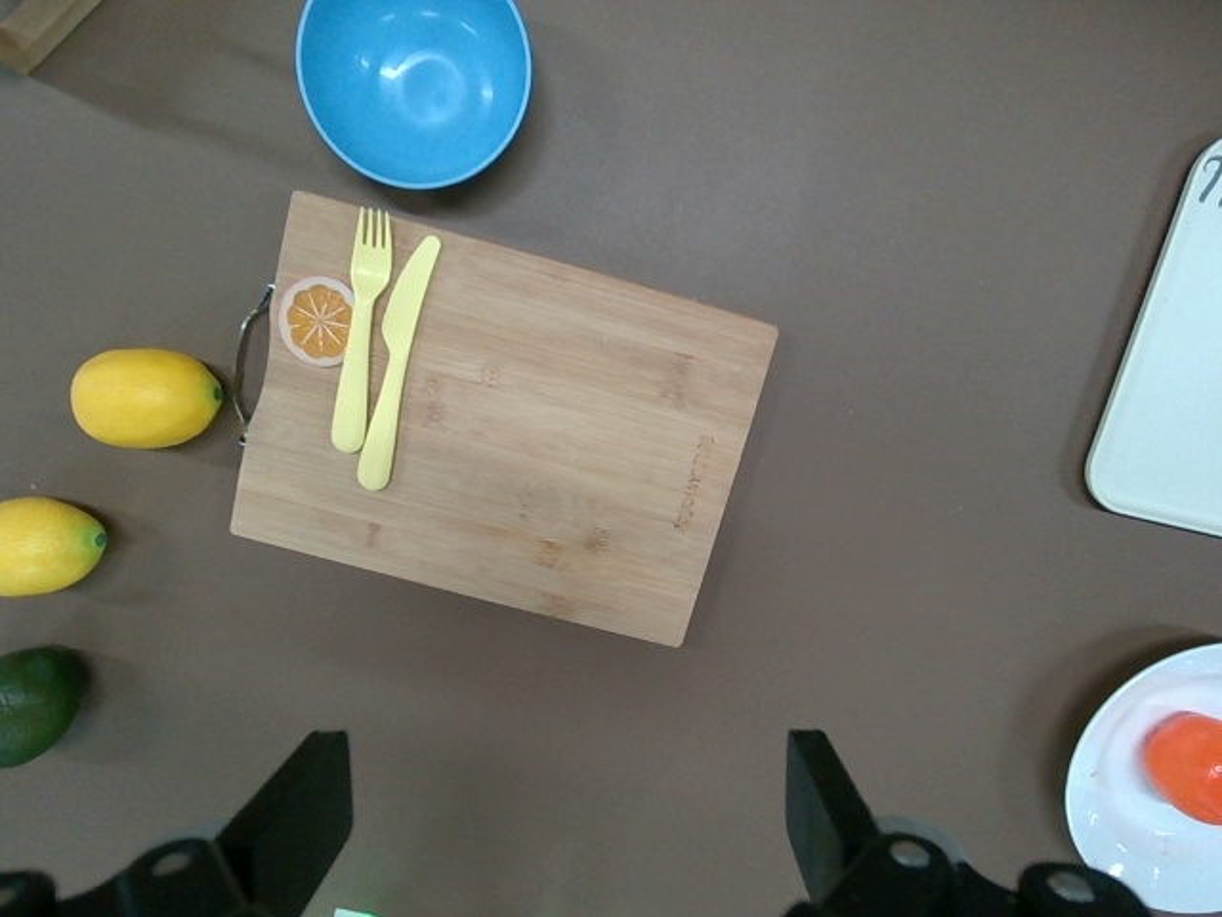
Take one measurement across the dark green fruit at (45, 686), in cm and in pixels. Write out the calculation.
Actual size ~ 6.9 cm
Opposite edges: (45, 646), (45, 749)
Size in pixels = 749 - 646 = 103 px
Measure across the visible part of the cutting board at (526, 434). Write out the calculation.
Actual size ~ 32.2 cm
Opposite edges: (267, 362), (729, 491)
Size in pixels = sqrt((729 - 267)**2 + (491 - 362)**2) = 480 px
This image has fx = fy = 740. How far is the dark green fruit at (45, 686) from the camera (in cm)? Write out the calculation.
Depth = focal length * actual size / size in pixels = 740 * 6.9 / 103 = 49.6 cm
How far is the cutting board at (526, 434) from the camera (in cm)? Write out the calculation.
Depth = focal length * actual size / size in pixels = 740 * 32.2 / 480 = 49.6 cm
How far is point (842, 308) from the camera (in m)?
0.50
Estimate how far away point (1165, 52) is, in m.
0.48
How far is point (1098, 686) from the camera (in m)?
0.56
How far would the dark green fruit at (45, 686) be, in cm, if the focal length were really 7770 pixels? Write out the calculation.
Depth = focal length * actual size / size in pixels = 7770 * 6.9 / 103 = 520.5 cm
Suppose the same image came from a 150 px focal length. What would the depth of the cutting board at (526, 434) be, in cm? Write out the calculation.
Depth = focal length * actual size / size in pixels = 150 * 32.2 / 480 = 10.1 cm
